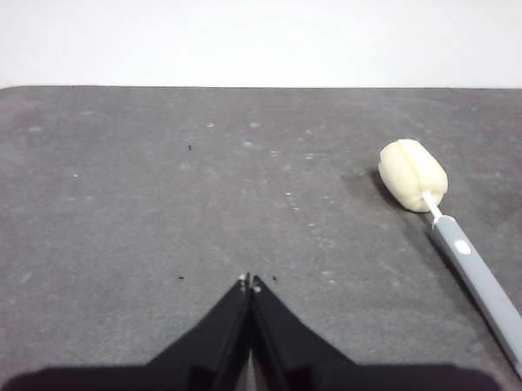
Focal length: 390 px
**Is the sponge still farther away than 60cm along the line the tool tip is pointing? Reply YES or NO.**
NO

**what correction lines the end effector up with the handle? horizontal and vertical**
Right 17cm and down 9cm

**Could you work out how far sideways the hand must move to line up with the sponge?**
Right 16cm

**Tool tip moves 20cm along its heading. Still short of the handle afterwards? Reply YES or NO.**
NO

